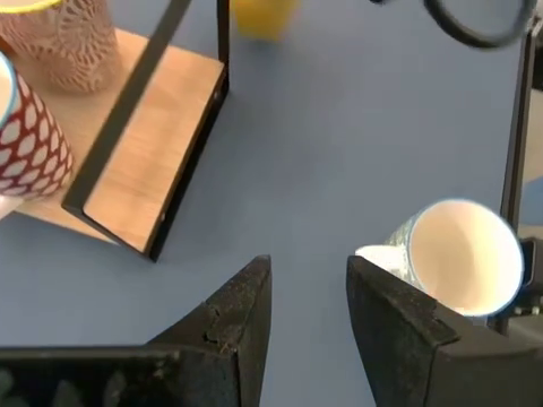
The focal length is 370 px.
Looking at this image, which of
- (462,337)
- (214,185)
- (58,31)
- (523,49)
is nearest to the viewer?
(462,337)

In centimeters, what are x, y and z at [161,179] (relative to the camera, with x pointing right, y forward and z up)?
(-9.6, 32.1, 2.1)

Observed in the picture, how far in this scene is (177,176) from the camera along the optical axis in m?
0.327

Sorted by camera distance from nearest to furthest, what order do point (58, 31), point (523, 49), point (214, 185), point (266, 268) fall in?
point (266, 268) < point (58, 31) < point (214, 185) < point (523, 49)

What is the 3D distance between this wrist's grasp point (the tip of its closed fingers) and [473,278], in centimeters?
22.9

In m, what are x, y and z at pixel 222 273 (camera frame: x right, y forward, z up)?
(-0.046, 0.344, -0.065)

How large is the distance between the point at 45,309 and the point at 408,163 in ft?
1.244

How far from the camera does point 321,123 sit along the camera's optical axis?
39.6 cm

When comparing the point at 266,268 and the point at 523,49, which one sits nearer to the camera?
the point at 266,268

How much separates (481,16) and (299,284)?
40.7 centimetres

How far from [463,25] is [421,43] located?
0.065 m

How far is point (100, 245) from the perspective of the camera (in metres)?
0.344

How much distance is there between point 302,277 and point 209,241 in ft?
0.312

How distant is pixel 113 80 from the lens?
34.6cm

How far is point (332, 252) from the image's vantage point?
1.170 feet

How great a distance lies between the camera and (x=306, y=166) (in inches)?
14.98

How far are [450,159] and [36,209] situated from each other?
0.404m

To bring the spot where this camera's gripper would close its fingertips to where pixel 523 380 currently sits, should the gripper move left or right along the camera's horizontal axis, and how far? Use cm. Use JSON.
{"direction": "right", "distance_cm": 1.6}

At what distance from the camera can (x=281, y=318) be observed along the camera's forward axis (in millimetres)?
336

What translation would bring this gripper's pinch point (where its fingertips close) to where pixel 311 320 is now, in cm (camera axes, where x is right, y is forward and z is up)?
(2.6, 22.8, -8.8)

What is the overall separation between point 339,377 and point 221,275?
141mm

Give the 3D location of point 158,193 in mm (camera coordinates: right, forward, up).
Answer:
(-97, 317, 8)

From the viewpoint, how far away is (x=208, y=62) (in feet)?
1.180

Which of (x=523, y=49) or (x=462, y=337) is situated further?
(x=523, y=49)

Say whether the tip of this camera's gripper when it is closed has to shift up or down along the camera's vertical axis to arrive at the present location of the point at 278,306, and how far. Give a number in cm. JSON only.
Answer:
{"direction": "down", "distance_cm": 7.6}

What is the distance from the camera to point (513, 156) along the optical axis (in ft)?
1.312

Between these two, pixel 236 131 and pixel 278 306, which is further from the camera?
pixel 236 131
